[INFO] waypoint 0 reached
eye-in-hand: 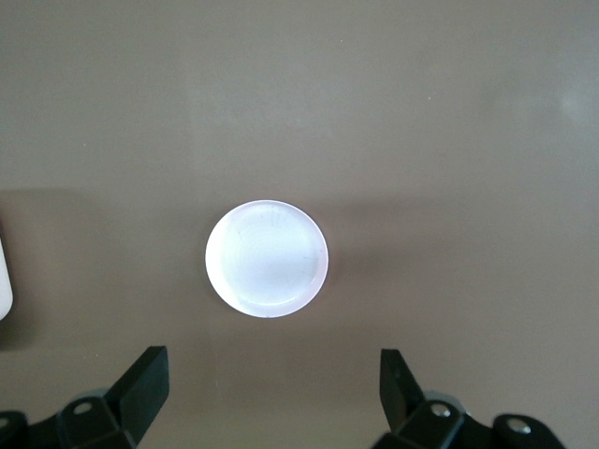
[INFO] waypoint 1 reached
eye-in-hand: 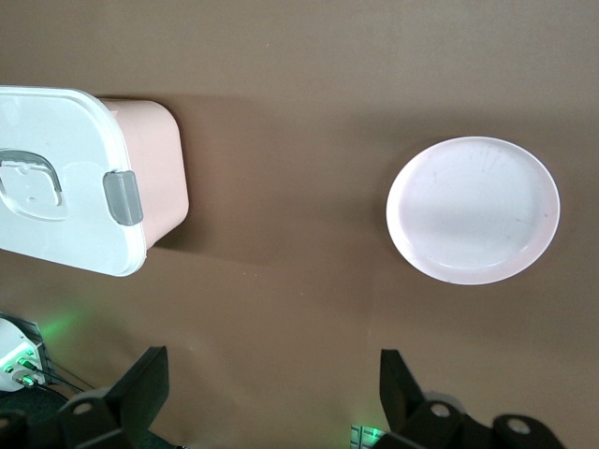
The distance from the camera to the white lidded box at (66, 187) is 45 cm.
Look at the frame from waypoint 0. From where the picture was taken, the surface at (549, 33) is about 51 cm away.
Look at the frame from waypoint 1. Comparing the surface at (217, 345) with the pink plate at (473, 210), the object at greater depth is the surface at (217, 345).
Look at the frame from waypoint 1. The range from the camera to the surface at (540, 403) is 50 cm.
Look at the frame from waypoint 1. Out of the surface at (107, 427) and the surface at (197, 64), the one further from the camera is the surface at (197, 64).
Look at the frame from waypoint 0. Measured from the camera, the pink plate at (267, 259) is 56 cm away.
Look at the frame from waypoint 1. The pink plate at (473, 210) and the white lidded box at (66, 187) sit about 50 cm from each other.
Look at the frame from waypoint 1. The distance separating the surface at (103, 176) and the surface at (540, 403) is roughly 64 cm.
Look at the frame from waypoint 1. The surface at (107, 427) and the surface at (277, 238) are 45 cm apart.
